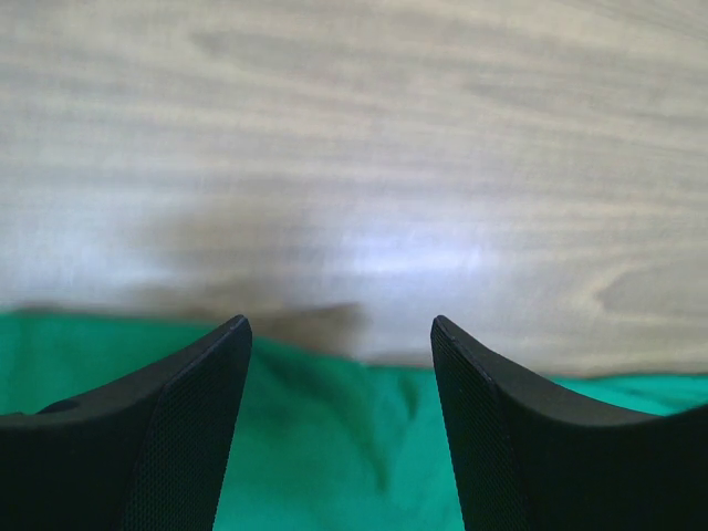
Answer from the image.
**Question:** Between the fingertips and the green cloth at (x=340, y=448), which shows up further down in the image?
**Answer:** the green cloth at (x=340, y=448)

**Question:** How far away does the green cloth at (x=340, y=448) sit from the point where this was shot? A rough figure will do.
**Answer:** 18 centimetres

